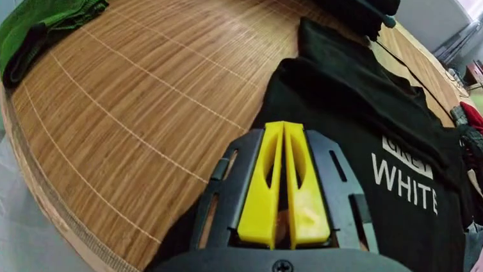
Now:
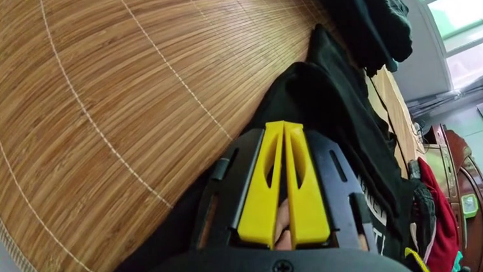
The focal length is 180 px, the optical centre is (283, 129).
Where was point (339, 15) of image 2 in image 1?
out of view
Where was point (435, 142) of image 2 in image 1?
[475, 81]
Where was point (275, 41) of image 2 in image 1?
[261, 47]
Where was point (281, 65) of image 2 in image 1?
[272, 63]
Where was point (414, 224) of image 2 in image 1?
[471, 170]
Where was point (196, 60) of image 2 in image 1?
[202, 85]
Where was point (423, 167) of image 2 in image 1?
[467, 111]
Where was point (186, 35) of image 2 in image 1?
[190, 72]
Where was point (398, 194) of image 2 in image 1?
[441, 145]
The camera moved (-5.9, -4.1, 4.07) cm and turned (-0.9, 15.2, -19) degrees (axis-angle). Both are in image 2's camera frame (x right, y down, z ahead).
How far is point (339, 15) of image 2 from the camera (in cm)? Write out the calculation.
In image 1: out of view, so can't triangulate
Estimated depth ≈ 55.0 cm
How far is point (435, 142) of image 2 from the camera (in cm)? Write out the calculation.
In image 1: (475, 81)
Lens distortion: too large to triangulate
Estimated depth ≈ 185.7 cm
